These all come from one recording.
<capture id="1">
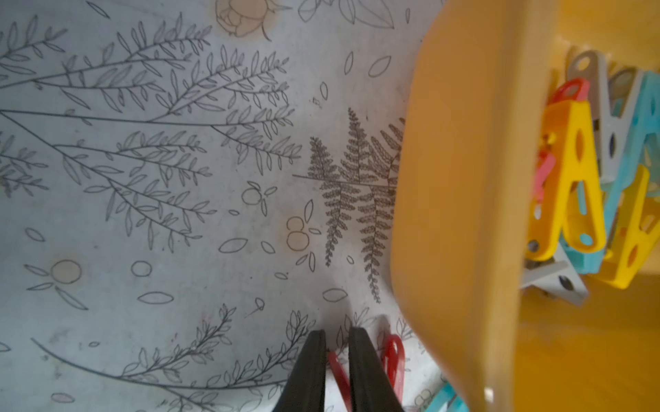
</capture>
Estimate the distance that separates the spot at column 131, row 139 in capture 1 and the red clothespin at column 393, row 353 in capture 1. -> 0.126 metres.
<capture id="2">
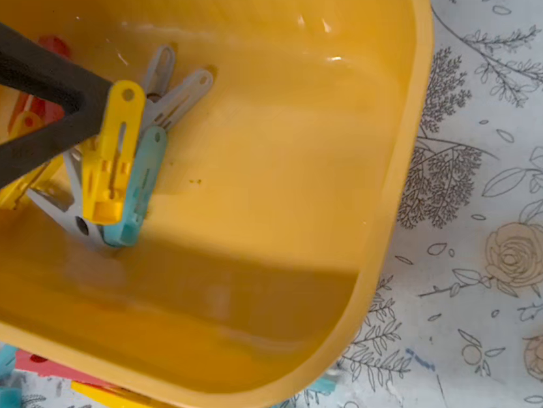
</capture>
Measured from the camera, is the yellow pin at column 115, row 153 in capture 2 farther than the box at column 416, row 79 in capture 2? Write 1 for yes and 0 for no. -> 1
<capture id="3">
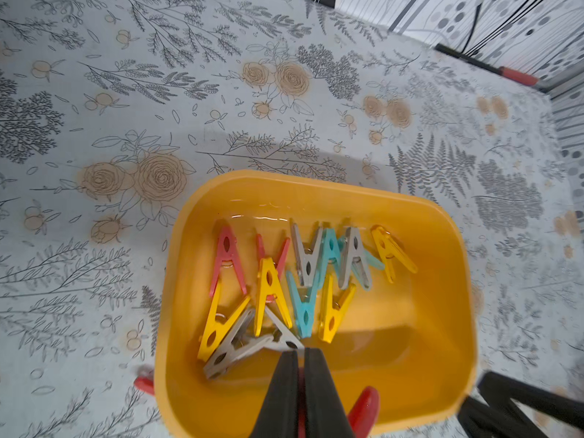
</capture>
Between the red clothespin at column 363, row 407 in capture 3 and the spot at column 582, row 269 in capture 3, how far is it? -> 0.532 metres.
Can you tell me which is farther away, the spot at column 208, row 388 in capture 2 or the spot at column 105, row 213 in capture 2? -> The spot at column 105, row 213 in capture 2.
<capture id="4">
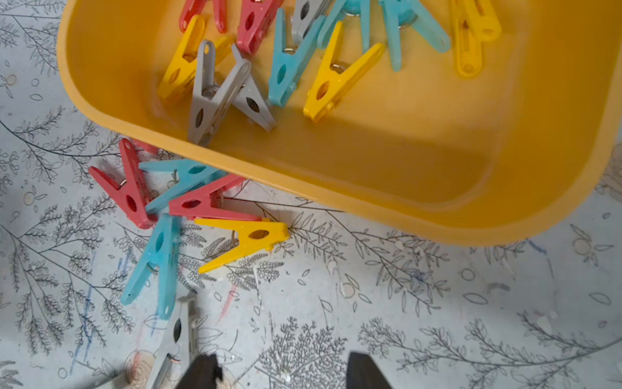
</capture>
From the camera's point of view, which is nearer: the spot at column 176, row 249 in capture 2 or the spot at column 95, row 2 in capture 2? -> The spot at column 176, row 249 in capture 2.
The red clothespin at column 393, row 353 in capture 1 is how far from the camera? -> 0.098 metres.
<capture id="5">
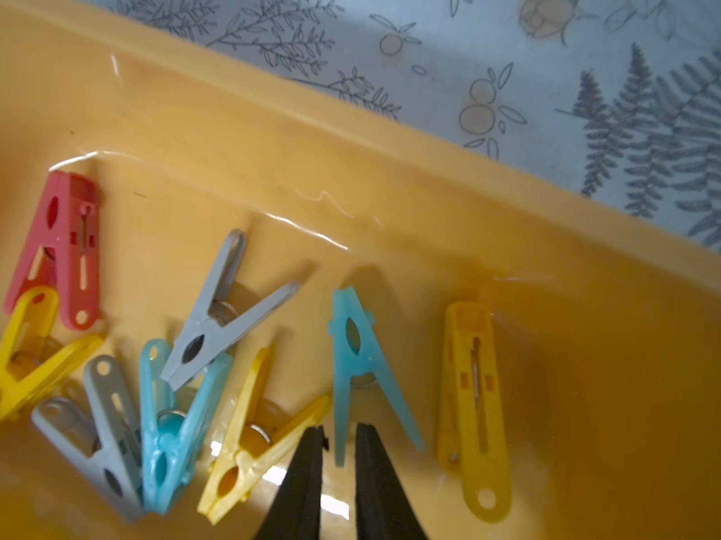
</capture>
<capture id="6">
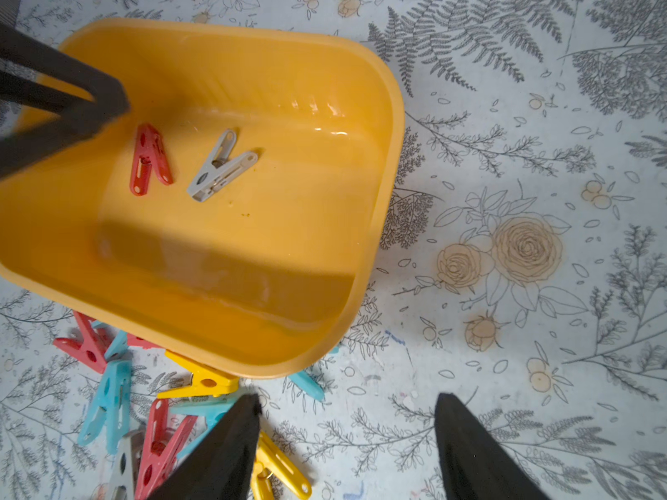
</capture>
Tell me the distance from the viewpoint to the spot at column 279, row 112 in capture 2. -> 0.226 metres.
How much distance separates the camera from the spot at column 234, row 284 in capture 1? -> 0.088 metres.
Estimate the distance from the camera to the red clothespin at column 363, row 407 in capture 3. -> 0.082 metres.
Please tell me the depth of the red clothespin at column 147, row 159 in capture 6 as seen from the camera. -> 0.238 metres.
